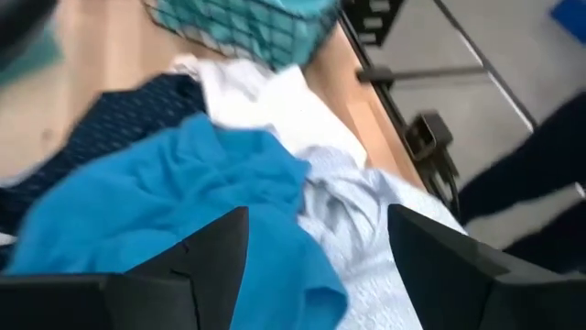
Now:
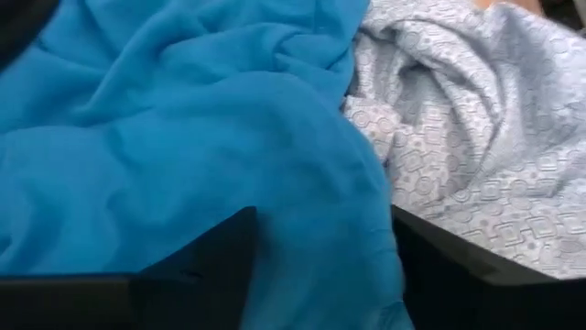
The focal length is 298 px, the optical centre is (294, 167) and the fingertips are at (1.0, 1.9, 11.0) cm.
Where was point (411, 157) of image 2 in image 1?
[332, 246]
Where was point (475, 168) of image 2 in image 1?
[364, 252]
